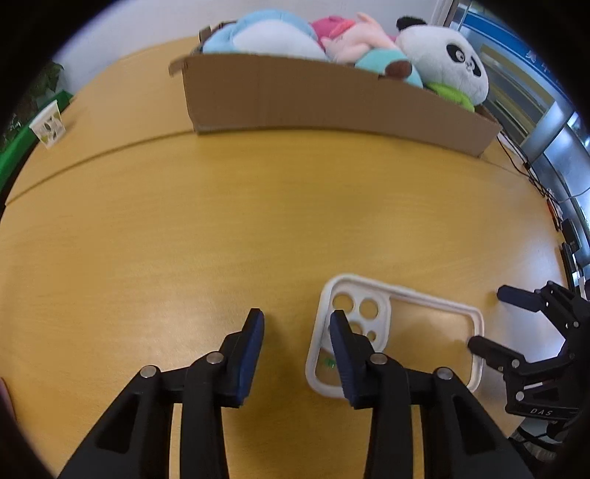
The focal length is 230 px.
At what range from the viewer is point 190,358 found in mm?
110

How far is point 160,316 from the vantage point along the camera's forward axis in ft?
0.383

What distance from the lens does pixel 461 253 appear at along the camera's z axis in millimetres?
168

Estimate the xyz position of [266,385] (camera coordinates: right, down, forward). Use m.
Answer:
(-0.016, 0.074, 0.110)

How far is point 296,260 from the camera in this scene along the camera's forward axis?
144 millimetres

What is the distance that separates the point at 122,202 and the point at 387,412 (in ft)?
0.694

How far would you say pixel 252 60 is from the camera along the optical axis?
0.402 feet

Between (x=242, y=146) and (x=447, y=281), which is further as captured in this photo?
(x=242, y=146)

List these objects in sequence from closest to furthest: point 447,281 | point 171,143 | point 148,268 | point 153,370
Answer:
point 153,370
point 148,268
point 447,281
point 171,143

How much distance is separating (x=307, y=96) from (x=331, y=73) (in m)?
0.032

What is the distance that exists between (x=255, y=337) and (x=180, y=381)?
40 millimetres

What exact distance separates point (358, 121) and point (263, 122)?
0.097 meters

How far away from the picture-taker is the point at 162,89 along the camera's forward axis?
0.733ft

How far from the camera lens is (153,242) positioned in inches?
5.33

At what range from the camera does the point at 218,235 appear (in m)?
0.144

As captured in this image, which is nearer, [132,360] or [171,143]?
[132,360]

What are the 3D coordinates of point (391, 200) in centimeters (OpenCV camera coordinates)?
(8.2, -4.5, 17.9)

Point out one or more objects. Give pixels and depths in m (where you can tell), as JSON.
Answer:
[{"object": "panda plush", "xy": [446, 66]}, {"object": "wooden table", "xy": [258, 221], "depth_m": 0.153}, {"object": "cardboard box", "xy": [332, 100], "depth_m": 0.171}, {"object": "pink-and-teal plush", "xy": [372, 55]}, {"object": "paper cup", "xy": [48, 123]}, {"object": "blue plush", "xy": [266, 37]}]
